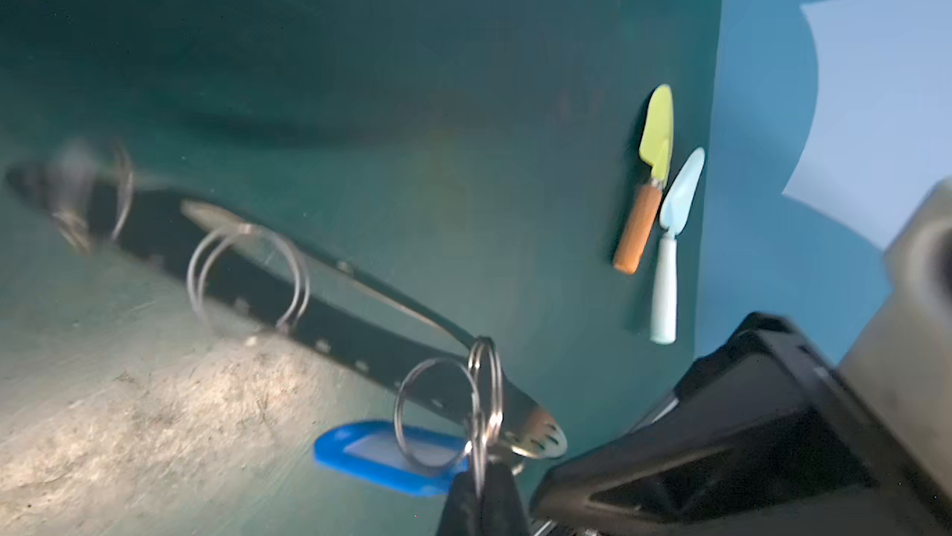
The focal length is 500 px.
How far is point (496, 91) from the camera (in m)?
0.33
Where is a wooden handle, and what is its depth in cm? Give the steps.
Pixel: (650, 197)
Endpoints: (622, 272), (653, 185)
Span in the image = √((653 - 622)² + (272 - 185)²) = 92 px
Physical span ≈ 8.2 cm
Depth = focal length × physical span / span in the image = 500 × 8.2 / 92 = 44.6 cm
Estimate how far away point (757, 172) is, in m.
0.64
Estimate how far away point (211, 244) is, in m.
0.21
